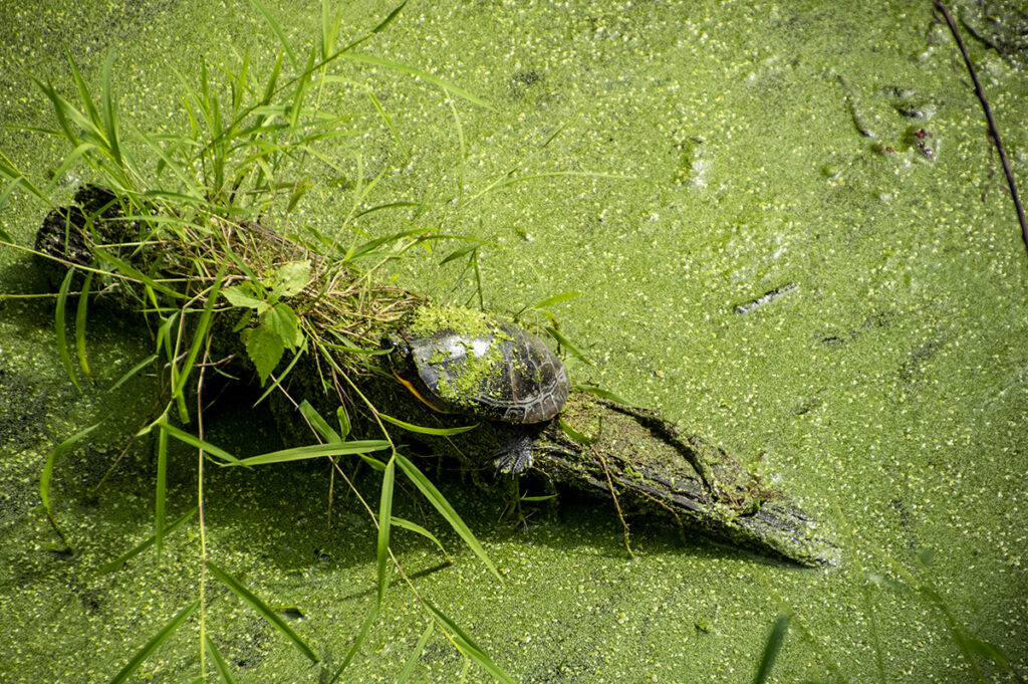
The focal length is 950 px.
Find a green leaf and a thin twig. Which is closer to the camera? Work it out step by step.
Green leaf: at (316, 452), depth ≈ 62.0 cm
Thin twig: at (614, 499), depth ≈ 77.4 cm
Depths: 62.0 < 77.4
Closer: green leaf
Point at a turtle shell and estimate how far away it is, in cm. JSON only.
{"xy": [480, 370], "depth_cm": 73.9}
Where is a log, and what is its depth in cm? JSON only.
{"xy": [560, 445], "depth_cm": 77.9}
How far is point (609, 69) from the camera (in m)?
1.017
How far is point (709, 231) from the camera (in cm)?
92.1
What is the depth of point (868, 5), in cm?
105.2
